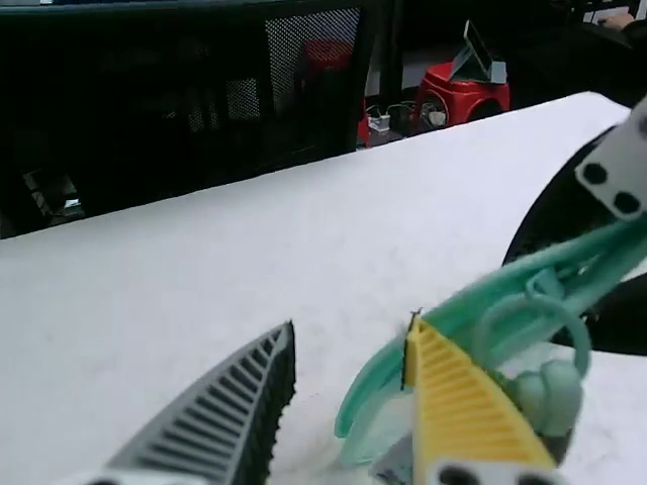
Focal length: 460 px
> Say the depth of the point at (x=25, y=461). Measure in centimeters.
~30.7 centimeters
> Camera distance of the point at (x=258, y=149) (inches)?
~27.6 inches
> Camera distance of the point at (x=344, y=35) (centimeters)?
~61.3 centimeters
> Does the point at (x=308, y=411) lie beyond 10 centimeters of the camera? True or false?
True
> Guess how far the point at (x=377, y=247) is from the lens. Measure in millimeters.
~466 millimeters
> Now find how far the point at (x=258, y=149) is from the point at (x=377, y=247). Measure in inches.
~12.5 inches
